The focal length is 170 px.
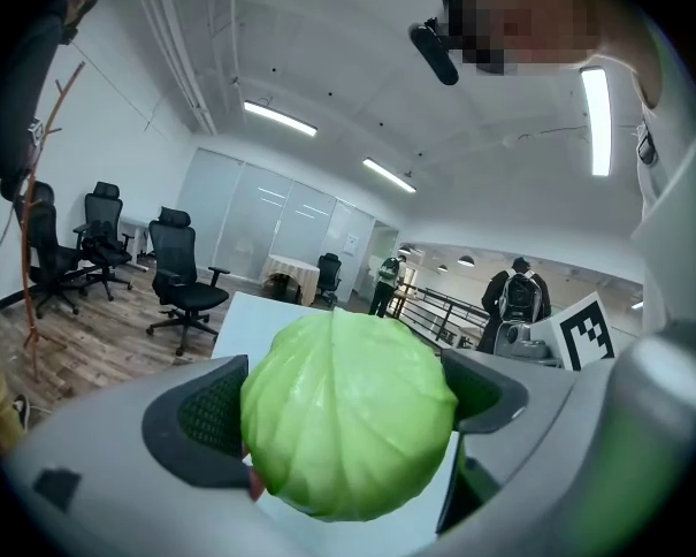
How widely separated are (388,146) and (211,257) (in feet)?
13.36

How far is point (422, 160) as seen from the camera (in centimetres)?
298.8

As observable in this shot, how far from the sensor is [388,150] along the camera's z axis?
9.782 ft

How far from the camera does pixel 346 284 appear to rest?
14.215 feet

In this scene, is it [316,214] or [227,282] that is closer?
[227,282]

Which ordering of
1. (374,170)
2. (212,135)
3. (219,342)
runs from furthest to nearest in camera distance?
(374,170) → (212,135) → (219,342)

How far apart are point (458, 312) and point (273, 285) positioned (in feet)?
12.62

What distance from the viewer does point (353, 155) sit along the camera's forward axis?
3.60 meters

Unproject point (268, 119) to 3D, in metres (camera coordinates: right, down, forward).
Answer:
(-1.622, -3.314, 2.620)

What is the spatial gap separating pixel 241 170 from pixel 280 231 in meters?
1.48

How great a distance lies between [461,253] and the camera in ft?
14.49

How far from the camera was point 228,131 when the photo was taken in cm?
238.4

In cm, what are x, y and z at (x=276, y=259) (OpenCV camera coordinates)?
(-118.0, -31.3, 273.8)

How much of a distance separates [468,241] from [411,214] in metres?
1.98

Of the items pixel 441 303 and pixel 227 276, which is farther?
pixel 441 303

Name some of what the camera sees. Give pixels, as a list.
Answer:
- cabbage (349, 418)

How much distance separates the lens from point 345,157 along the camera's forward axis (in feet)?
11.58

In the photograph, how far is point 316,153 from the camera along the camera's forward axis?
3267 mm
